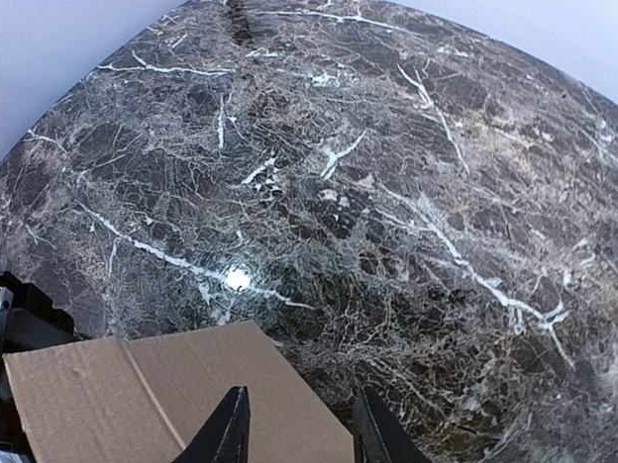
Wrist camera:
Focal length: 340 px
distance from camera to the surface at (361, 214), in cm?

27.8 cm

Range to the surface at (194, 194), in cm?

30.3 cm

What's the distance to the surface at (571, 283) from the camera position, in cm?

22.9 cm

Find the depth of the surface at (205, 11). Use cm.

49.2 cm

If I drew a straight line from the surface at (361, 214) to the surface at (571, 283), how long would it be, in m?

0.198 m

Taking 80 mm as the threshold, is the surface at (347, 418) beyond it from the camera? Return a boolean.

true

